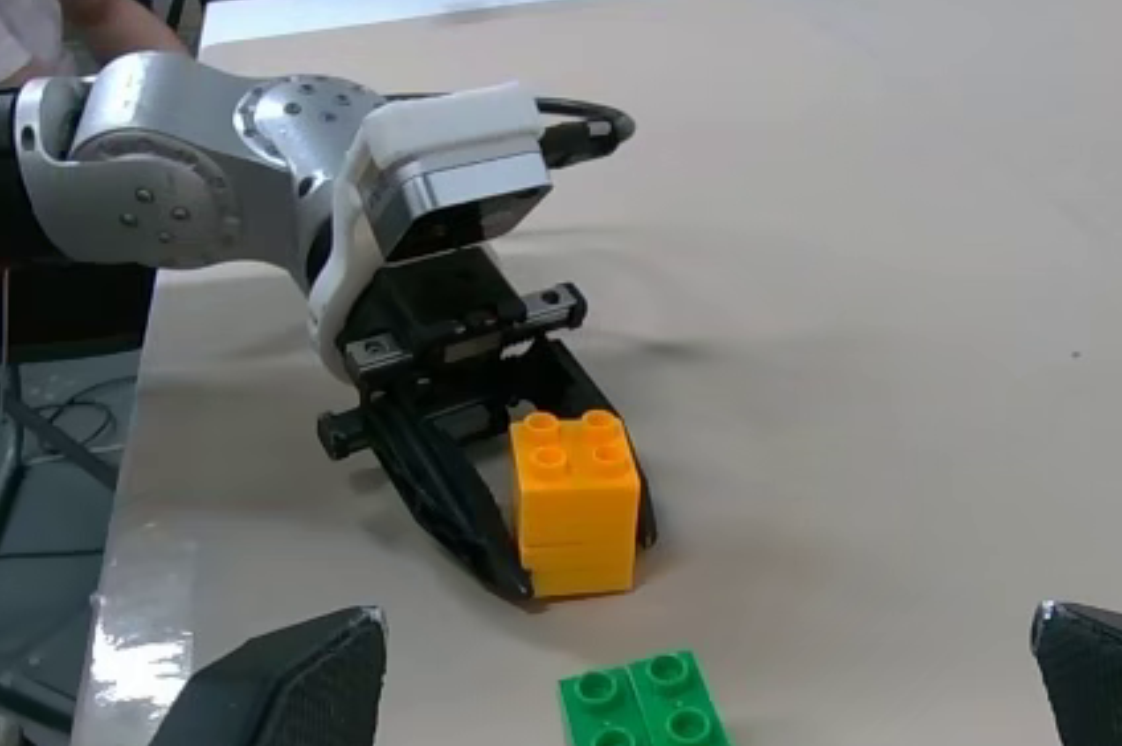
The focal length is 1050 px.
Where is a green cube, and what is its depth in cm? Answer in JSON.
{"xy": [691, 744], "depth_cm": 20.9}
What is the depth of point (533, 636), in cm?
28.1
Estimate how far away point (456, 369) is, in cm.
32.9
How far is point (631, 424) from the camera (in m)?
0.351
